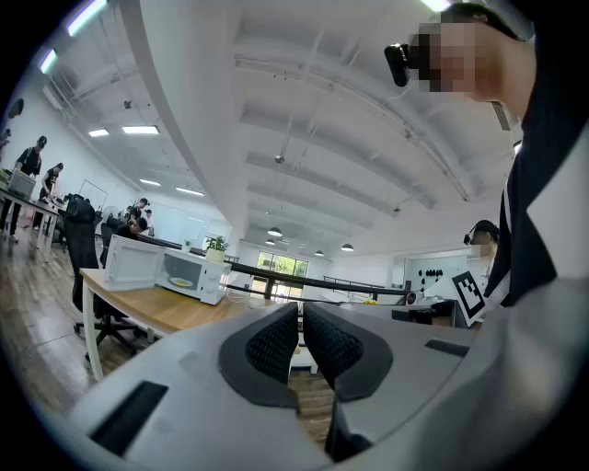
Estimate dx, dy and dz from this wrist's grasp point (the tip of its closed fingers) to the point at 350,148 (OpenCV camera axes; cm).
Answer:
(115.1, -192.7, 249.6)

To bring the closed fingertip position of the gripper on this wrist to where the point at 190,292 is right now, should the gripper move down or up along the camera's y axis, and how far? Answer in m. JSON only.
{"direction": "down", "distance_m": 0.298}

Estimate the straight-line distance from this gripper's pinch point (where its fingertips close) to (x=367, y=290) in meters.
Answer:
1.764

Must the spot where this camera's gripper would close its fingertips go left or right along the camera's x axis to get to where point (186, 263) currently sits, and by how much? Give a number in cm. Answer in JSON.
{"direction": "left", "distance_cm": 71.0}

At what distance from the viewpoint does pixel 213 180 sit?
231.5cm

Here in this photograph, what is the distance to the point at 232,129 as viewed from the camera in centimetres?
211.6

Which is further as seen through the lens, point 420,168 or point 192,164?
point 420,168

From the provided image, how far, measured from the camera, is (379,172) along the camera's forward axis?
2.826 metres

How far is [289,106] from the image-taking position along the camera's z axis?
196.2cm

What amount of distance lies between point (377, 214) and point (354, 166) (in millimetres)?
2466

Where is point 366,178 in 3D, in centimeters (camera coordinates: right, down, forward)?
(192.4, -157.2, 341.5)

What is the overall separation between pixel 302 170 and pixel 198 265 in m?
3.739

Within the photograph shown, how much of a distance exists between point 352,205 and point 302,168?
2204 mm

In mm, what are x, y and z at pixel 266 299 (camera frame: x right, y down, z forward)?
(-288, 620, 1256)

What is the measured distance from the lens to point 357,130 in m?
2.124

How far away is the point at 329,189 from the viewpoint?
4.051 meters

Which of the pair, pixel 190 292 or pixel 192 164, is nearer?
pixel 190 292

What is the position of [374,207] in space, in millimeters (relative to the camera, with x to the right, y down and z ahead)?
(2634, -947, 4316)

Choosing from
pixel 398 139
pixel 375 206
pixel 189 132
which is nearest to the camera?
pixel 189 132

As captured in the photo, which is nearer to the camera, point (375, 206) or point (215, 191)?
point (215, 191)

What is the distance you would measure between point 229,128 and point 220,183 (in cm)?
113.9

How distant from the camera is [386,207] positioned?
4380mm

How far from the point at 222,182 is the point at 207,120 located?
1.493 metres

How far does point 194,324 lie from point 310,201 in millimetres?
4838

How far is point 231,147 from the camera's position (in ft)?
8.092

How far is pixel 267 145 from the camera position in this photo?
117.60 inches

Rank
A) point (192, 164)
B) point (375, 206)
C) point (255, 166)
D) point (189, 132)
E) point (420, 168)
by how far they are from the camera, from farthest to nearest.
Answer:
point (375, 206)
point (255, 166)
point (420, 168)
point (192, 164)
point (189, 132)
